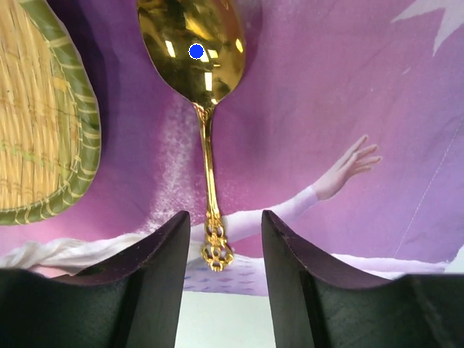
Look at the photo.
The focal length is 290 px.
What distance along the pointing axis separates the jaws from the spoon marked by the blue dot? About 34 millimetres.
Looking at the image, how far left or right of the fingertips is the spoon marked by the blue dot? 11 millimetres left.
